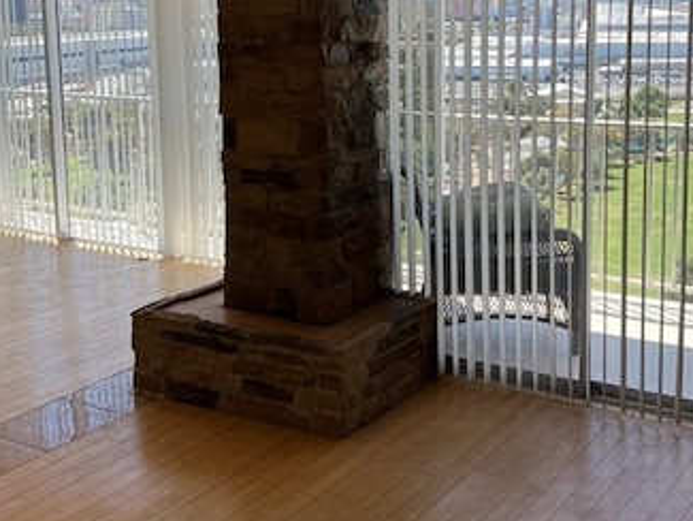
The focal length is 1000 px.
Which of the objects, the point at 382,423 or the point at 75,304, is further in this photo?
the point at 75,304

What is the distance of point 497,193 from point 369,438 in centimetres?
111

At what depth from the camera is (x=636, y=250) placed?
3.82 meters

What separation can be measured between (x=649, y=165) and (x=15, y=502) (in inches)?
99.4

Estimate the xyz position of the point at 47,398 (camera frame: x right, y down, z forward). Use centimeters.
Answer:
(-125, 57, 437)

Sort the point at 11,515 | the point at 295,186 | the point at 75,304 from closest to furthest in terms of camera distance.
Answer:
the point at 11,515 → the point at 295,186 → the point at 75,304

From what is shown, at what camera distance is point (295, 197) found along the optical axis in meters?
4.05

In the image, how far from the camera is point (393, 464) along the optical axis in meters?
3.67

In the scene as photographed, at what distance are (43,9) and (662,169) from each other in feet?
15.1

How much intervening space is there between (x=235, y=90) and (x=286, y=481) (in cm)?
157

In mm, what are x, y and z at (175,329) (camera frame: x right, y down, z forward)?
(-701, 281, 4231)

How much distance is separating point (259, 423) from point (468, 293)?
1.02 m

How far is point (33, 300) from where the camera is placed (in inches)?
226

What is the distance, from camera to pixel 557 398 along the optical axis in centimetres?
417

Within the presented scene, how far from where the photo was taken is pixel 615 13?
3.61m

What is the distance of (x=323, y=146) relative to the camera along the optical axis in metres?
3.96

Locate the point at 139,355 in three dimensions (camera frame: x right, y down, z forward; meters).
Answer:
(-0.87, 0.39, 4.35)

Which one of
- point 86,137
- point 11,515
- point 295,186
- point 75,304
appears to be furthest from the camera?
point 86,137

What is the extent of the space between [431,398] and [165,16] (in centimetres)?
310

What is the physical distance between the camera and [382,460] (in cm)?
370

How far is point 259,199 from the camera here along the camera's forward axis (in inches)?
164

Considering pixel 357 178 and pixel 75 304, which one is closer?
pixel 357 178

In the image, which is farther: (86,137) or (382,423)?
(86,137)
